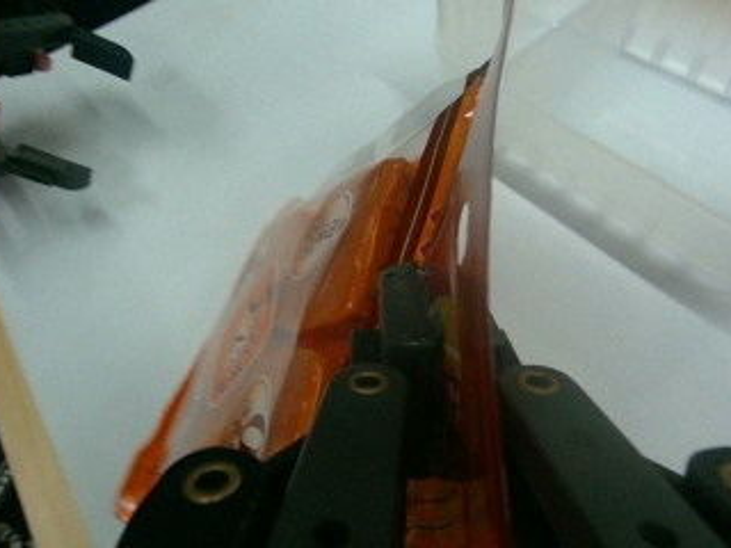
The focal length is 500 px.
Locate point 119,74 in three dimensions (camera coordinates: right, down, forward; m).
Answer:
(-0.177, -0.145, 0.361)

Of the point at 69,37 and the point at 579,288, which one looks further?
the point at 69,37

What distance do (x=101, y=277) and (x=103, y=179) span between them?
8.5 cm

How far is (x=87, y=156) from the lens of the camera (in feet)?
1.22

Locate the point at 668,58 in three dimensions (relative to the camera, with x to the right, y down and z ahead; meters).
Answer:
(0.201, -0.143, 0.323)

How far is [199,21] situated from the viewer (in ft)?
1.44

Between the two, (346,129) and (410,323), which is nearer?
(410,323)

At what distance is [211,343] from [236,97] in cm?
20.2

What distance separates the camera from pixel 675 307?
244 millimetres

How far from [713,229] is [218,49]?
0.38 meters

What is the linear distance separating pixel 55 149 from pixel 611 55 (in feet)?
1.34

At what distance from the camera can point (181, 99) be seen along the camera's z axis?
1.280 feet

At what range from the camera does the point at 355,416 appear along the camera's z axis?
6.6 centimetres

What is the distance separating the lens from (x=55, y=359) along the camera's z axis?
29.3 cm

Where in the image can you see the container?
[697, 149]

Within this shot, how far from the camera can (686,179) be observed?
0.28 meters

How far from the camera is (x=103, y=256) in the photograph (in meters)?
0.32

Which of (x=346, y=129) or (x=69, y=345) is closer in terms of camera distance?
(x=69, y=345)
